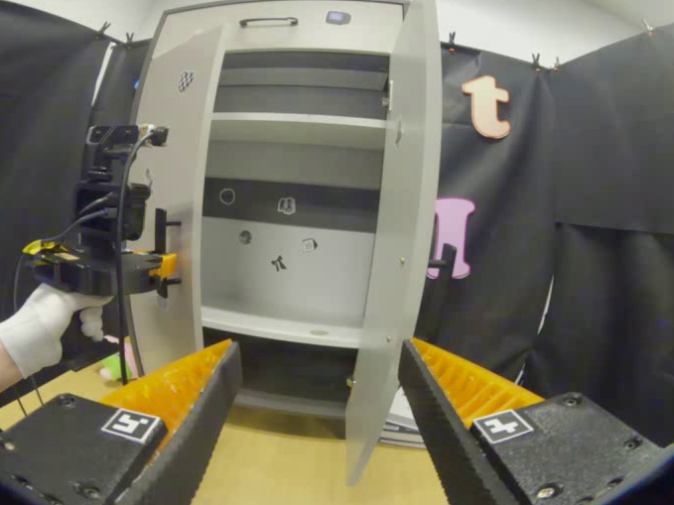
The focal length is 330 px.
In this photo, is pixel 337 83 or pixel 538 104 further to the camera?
pixel 538 104

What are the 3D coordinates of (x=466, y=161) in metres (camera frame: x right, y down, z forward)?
(0.478, -0.367, 1.056)

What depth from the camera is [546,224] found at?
1.08 meters

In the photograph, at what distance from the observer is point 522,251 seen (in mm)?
1102

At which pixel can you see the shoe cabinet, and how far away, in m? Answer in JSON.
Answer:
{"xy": [294, 188], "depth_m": 0.884}

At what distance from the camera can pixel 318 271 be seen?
944 mm

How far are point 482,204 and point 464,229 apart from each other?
0.13m

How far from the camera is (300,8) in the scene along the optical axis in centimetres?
46.1

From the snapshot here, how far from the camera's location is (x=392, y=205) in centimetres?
42.4

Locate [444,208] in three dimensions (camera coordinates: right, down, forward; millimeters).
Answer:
(376, -166, 1060)

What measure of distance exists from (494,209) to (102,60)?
170.3 cm

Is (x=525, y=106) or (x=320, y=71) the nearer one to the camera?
(x=320, y=71)

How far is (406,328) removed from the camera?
0.980 feet

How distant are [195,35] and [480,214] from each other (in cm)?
108.2

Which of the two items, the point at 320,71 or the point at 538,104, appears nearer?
the point at 320,71

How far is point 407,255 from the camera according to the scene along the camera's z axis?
30.9cm

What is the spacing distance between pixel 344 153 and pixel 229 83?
40.5cm

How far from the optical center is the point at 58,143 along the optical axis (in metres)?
0.73

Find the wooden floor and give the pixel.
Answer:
[284, 485]
